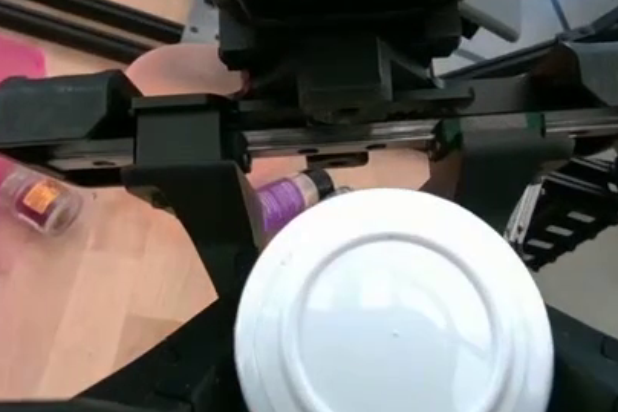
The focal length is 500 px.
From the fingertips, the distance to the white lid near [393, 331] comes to 4.0cm.
